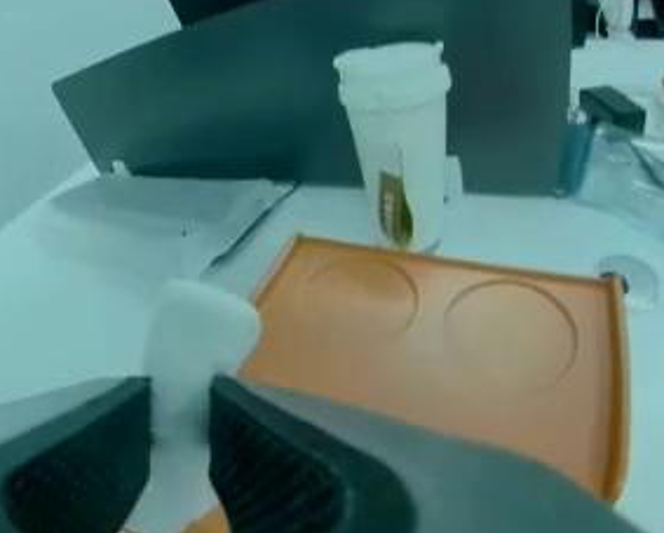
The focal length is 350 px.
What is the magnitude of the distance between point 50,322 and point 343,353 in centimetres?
39.4

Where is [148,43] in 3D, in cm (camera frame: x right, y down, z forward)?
(-23.7, -31.6, 38.8)

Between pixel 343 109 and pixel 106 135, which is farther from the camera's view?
pixel 106 135

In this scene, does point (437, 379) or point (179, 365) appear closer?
point (179, 365)

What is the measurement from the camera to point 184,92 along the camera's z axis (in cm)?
44.2

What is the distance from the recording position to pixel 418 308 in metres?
0.259

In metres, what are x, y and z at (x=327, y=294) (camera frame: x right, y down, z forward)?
(-0.003, 0.021, 0.278)

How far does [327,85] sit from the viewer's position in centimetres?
38.8

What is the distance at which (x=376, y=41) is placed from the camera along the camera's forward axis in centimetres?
33.5

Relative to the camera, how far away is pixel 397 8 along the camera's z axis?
304 millimetres

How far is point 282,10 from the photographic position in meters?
0.328

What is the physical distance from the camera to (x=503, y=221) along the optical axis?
15.97 inches

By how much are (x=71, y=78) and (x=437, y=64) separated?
0.624 meters

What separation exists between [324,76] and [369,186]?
0.149 m

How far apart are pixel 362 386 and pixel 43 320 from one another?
42.6 centimetres

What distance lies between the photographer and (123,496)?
0.085 metres

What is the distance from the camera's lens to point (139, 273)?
429 mm

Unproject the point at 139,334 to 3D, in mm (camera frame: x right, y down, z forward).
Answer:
(-204, 83, 353)

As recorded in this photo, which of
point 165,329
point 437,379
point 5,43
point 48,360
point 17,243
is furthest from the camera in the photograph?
point 5,43

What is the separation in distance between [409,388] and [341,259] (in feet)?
0.384

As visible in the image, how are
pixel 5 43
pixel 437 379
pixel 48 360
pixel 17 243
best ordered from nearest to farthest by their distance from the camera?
1. pixel 437 379
2. pixel 48 360
3. pixel 17 243
4. pixel 5 43

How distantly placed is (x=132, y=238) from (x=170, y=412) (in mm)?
390

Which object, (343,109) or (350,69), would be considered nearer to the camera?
(350,69)
